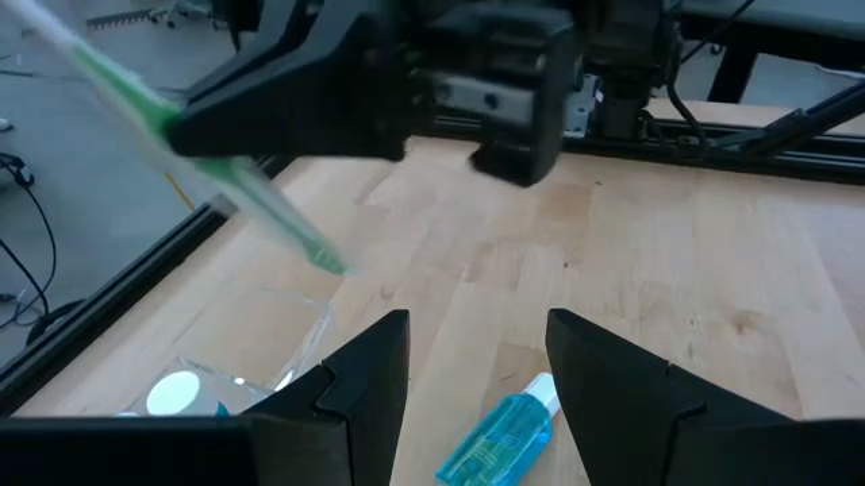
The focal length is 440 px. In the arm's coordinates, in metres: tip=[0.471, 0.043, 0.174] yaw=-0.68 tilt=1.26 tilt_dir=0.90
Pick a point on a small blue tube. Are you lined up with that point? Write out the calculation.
Small blue tube: pixel (500, 435)
Going straight down, the gripper lands: below the image
Error right in the image ≈ 0.018 m
Error up in the image ≈ 0.052 m
Image right, in the arm's axes = (cos(yaw), sin(yaw)) = (cos(-0.68), sin(-0.68)) = (0.778, -0.629)
Image up, in the arm's axes = (-sin(yaw), cos(yaw)) = (0.629, 0.778)
Move = error right × image right + error up × image up = 0.018 × (0.778, -0.629) + 0.052 × (0.629, 0.778) = (0.047, 0.029) m
New position = tip + move = (0.471, 0.043) + (0.047, 0.029) = (0.518, 0.072) m
Distance to move = √(0.047² + 0.029²) = 0.055 m
Lined up (within 0.02 m)? 0.055 ≥ 0.02, so no
